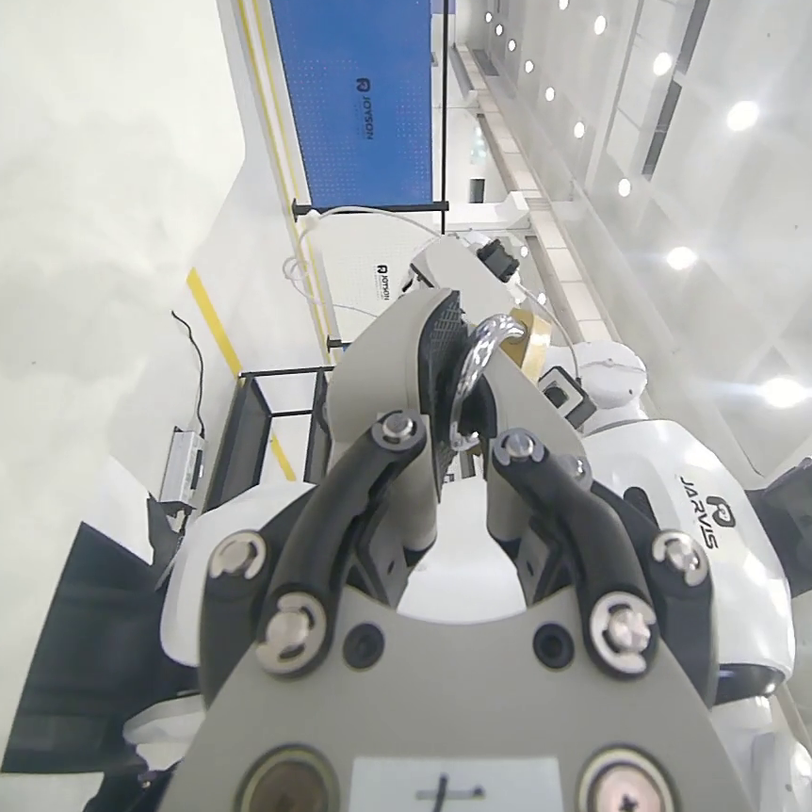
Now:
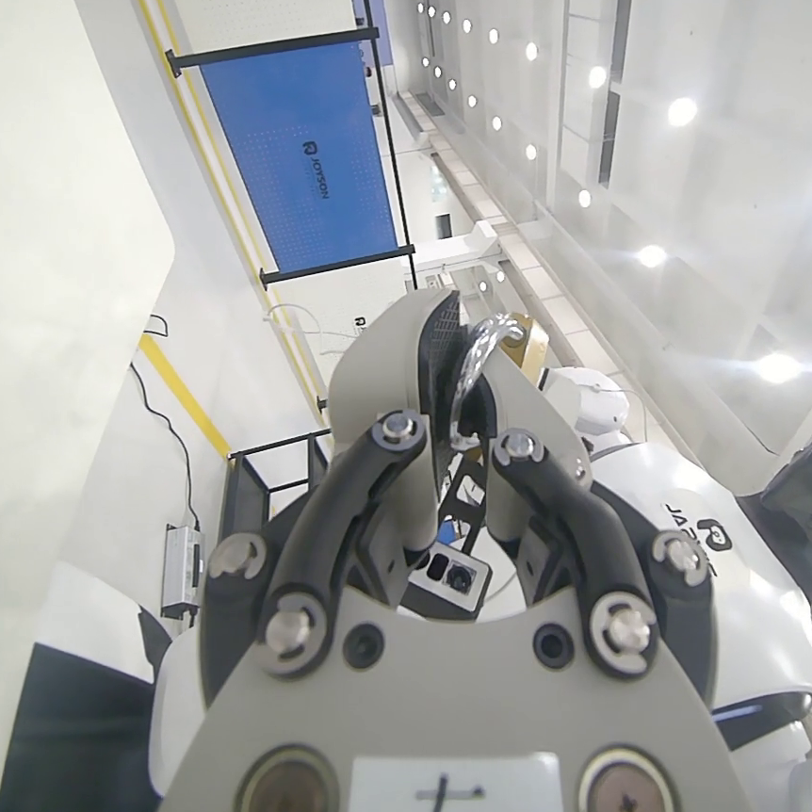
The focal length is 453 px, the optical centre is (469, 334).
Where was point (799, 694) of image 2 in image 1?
[770, 671]
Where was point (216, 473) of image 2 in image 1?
[225, 388]
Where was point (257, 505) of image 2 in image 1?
[259, 425]
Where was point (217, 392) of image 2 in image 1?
[235, 311]
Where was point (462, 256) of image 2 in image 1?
[490, 224]
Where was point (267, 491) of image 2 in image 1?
[270, 415]
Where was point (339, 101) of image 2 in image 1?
[400, 42]
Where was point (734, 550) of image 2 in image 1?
[736, 529]
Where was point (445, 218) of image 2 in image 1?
[479, 182]
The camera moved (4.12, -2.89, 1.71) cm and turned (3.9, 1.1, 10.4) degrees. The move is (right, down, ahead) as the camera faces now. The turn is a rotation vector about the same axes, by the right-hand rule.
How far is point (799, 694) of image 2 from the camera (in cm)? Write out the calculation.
Same point in image 1: (770, 671)
Lens distortion: too large to triangulate
Depth: about 37.0 cm
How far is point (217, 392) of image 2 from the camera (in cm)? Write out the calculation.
Same point in image 1: (235, 311)
Lens distortion: small
Without the rotation = (235, 311) rotated by (-3.9, -1.1, -10.4) degrees = (226, 386)
Disparity in x = 226 - 217 = 9 px, too small to triangulate
Depth: about 212.6 cm
